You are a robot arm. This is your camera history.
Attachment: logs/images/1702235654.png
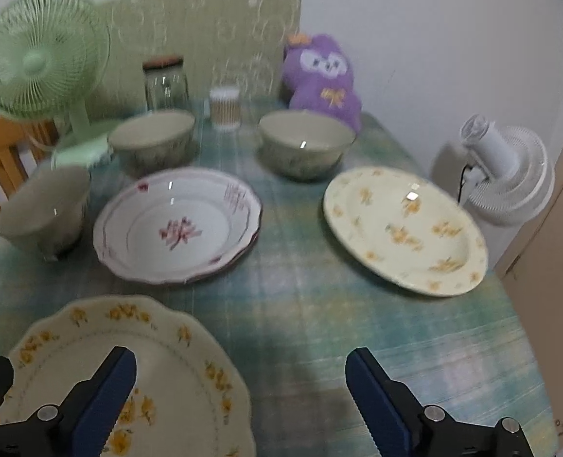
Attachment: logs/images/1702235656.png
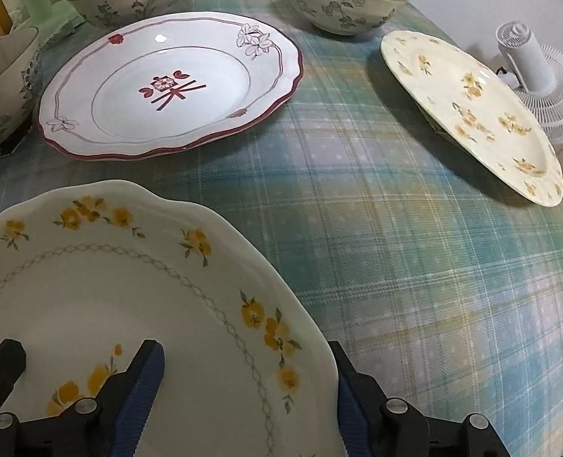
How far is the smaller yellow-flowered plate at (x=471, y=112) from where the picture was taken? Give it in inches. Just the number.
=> 9.1
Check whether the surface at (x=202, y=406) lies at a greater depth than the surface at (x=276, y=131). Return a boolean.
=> False
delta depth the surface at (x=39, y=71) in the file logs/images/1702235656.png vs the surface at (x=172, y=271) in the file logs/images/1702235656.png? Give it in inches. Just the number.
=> 1.1
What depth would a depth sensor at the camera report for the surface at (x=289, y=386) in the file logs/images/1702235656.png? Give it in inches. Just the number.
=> 3.7
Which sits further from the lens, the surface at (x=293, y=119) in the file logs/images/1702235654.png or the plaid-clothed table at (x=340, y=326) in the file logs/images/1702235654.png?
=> surface at (x=293, y=119) in the file logs/images/1702235654.png
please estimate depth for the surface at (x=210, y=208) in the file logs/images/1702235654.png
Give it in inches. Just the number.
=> 13.3
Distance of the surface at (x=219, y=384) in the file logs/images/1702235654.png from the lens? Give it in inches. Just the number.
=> 6.9
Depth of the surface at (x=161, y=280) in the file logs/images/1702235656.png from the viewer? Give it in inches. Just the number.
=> 4.5
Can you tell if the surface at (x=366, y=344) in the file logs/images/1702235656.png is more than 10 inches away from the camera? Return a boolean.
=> False
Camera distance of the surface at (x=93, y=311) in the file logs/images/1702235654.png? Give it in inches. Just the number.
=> 7.9
